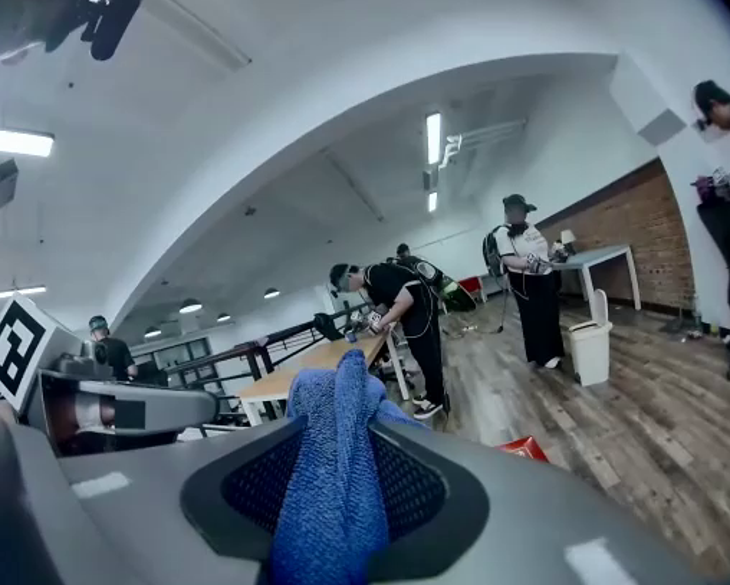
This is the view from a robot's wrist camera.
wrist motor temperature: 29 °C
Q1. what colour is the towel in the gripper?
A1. Blue

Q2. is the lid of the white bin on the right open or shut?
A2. Open

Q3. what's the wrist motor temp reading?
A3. 29 °C

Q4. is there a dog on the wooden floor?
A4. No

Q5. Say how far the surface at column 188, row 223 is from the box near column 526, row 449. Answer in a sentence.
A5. A string stretched from the surface at column 188, row 223 to the box near column 526, row 449 would measure 2.37 meters.

